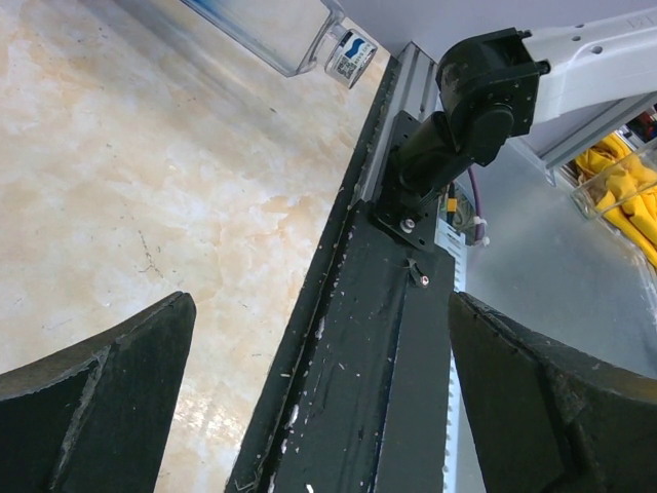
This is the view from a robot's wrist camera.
Query: What is the distance between the spot at pixel [626, 220] and the spot at pixel [318, 385], measured point to point, in millimetres? Roughly is fine.
Result: approx 711 millimeters
Query: What's the range from the camera to the spot at pixel [210, 74], in millimetres? Roughly is fine.
Result: The depth is 372 millimeters.
Query: The spot at pixel [619, 308] or the spot at pixel [318, 385]: which one is farther away from the camera?
Result: It's the spot at pixel [619, 308].
Query: Is the spot at pixel [8, 319] more in the foreground than the spot at pixel [626, 220]? True or false?
Result: True
Query: How far off is the spot at pixel [412, 365] from whoever took this picture, in millimetres? Roughly is fine.
Result: It's roughly 328 millimeters from the lens.
Query: Say the depth of the spot at pixel [125, 167]. Give it in millimetres. Roughly is fine.
Result: 278 millimeters.
